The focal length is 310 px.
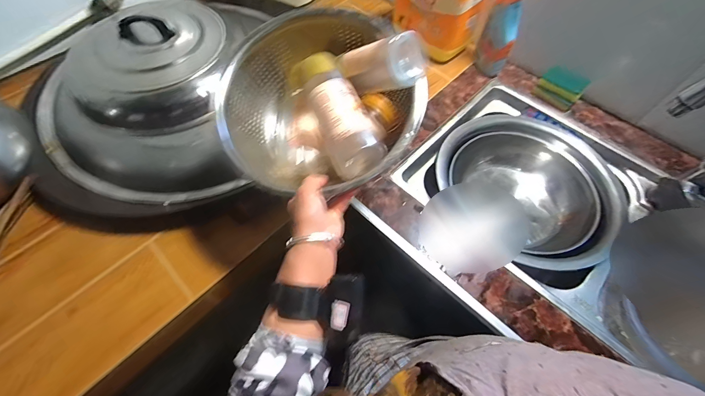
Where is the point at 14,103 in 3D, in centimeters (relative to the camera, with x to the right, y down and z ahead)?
(-72.7, -20.4, 67.5)

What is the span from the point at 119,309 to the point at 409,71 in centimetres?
57.4

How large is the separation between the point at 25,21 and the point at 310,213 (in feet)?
3.232

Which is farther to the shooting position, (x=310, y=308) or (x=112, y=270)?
(x=112, y=270)

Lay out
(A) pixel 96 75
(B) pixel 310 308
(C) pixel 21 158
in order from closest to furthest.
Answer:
(B) pixel 310 308 < (C) pixel 21 158 < (A) pixel 96 75

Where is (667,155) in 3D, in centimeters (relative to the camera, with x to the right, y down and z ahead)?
(61.6, -8.3, 61.4)

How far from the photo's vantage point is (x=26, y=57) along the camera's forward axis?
740 mm

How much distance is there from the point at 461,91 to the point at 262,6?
60.4cm

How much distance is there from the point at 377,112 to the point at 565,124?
49.3 centimetres

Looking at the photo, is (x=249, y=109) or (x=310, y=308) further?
(x=249, y=109)

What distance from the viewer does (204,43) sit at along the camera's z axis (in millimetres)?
712

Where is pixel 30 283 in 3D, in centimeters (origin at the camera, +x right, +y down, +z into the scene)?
(-53.2, 14.2, 51.8)

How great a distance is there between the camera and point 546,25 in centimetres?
84.5

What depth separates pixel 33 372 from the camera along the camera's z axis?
46.6cm

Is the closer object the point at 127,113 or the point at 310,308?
the point at 310,308

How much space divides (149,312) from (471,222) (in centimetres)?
67.9

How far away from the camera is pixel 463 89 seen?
750 mm

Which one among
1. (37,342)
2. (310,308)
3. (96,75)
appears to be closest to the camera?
(310,308)

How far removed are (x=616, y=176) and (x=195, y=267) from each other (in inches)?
32.80

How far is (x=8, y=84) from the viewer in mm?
716

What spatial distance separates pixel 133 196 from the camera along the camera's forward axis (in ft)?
2.032

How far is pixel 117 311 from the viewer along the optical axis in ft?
1.662

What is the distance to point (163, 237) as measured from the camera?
56.0 cm
